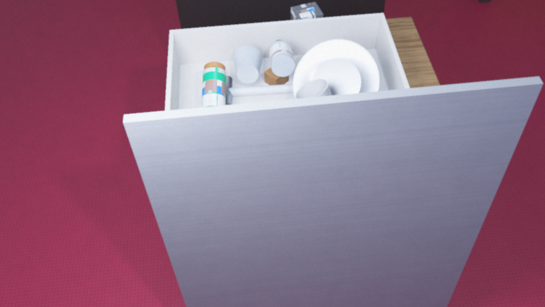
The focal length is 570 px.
Prompt: Guess how far the spot at (208, 81) is from the lens.
Response: 4.8 feet.

Prompt: Between the bottle at (281, 58) and the jar at (213, 84), what's the distance?
Response: 0.6 feet.

Prompt: Is the spot at (194, 25) at a shallower depth than the jar at (213, 84)?
Response: Nope.

